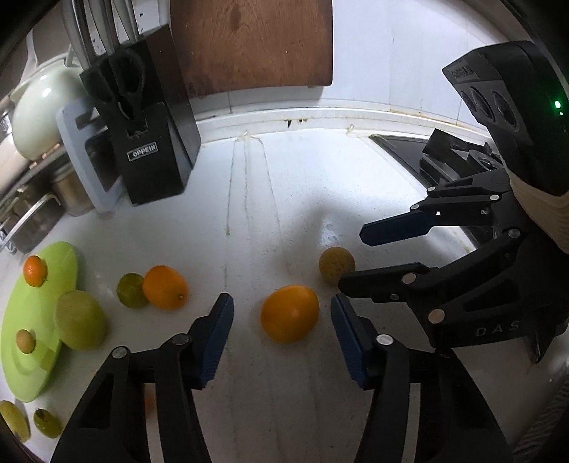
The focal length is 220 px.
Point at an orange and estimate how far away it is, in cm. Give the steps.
Location: (289, 312)
Opposite edges: (272, 293), (308, 332)
Size in pixels = √((308 - 272)² + (332 - 293)²) = 53 px
True size ≈ 3.0 cm
Distance from the camera = focal length × true size / size in pixels = 220 × 3.0 / 53 = 12.5 cm
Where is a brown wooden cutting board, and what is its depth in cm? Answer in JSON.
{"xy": [253, 53], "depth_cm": 25.3}
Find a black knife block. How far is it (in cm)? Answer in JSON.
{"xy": [157, 151], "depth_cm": 20.7}
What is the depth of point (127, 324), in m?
0.133
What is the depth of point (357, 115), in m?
0.372
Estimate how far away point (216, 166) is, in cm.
29.3
